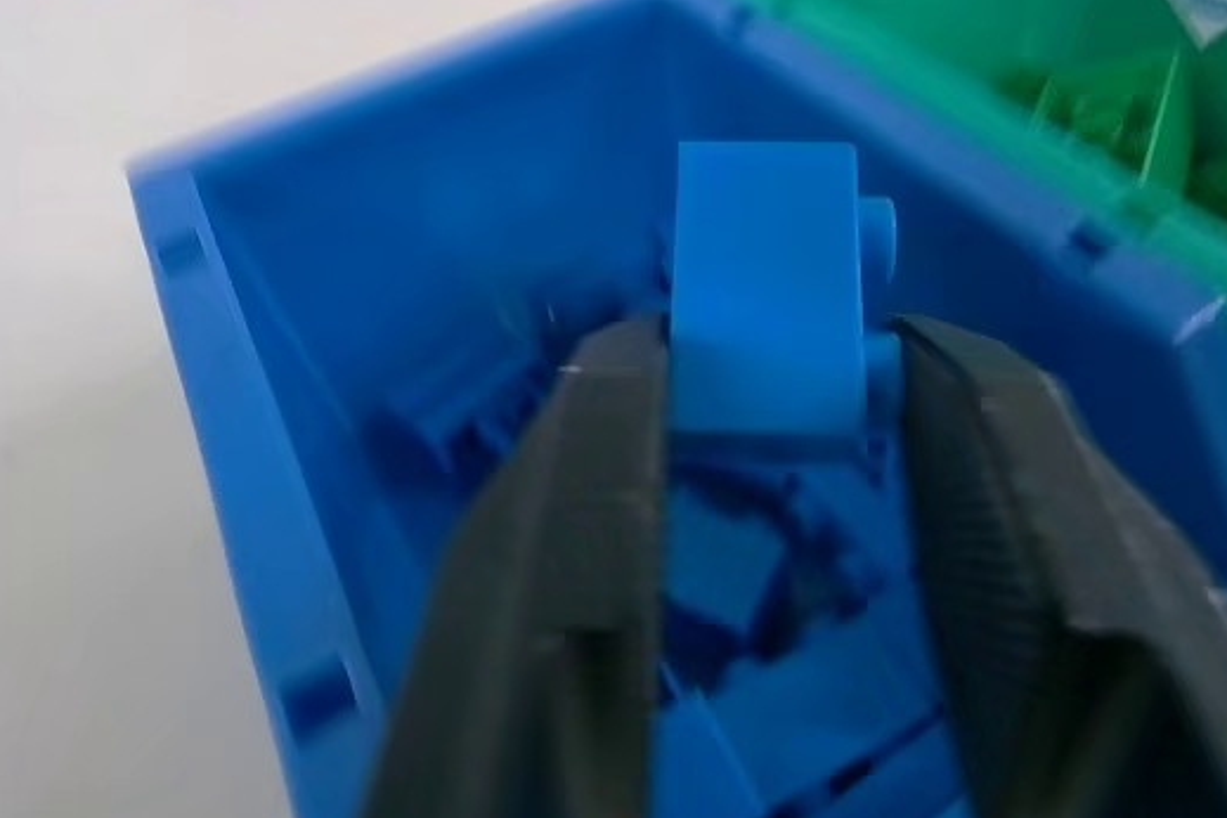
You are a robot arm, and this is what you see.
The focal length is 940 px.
Measure the width of the blue block from the image.
-> 19 millimetres.
Find which of the blue block and the open blue bin lies farther from the camera.
(A) the open blue bin
(B) the blue block
-> A
